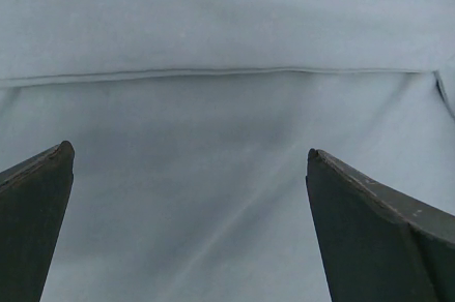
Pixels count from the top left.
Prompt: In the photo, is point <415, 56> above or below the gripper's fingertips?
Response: above

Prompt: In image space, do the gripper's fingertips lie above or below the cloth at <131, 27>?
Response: below

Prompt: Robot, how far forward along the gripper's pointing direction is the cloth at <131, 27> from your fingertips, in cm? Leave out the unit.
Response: 9.1

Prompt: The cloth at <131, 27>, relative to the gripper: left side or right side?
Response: left

